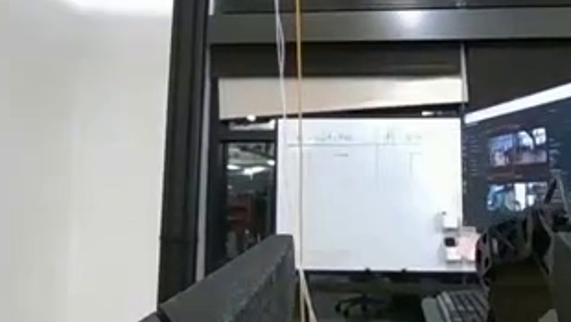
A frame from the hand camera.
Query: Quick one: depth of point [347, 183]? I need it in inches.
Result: 139.4 inches.
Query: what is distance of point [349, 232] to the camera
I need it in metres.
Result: 3.510 metres.
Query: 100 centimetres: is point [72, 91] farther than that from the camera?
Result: Yep.
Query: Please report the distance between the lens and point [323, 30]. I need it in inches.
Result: 144.3 inches.
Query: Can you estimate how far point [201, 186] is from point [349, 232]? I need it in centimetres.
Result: 280.1 centimetres.
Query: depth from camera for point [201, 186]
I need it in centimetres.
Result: 77.9 centimetres.
